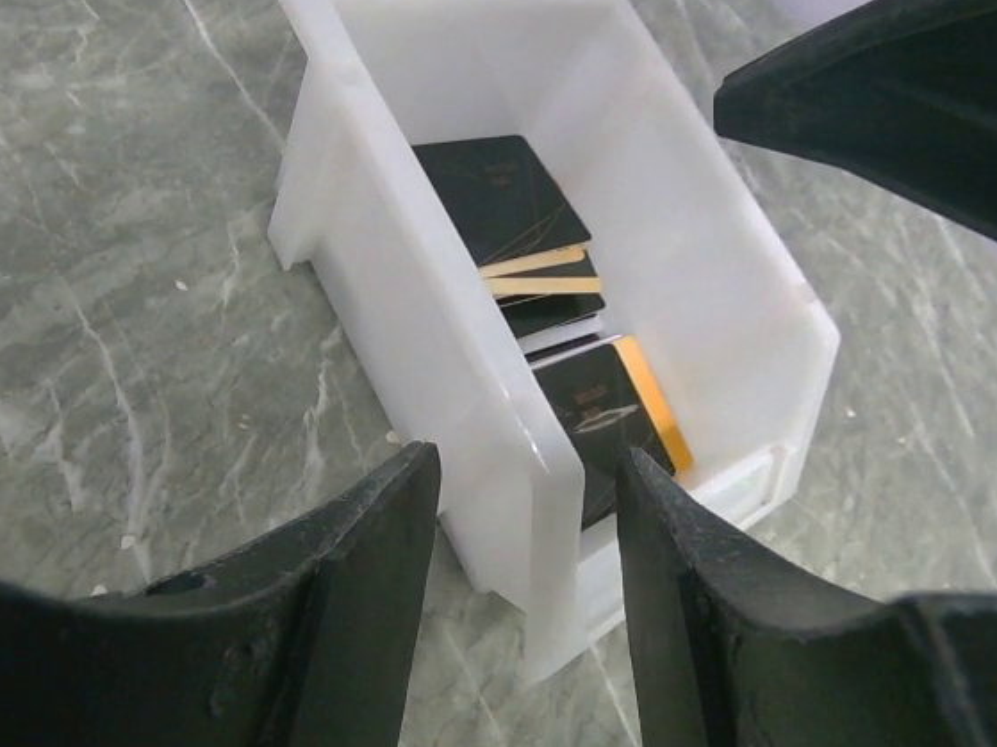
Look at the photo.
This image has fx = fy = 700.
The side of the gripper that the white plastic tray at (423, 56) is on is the left.
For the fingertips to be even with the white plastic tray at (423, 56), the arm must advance 12 centimetres.
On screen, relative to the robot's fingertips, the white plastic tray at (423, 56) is higher.
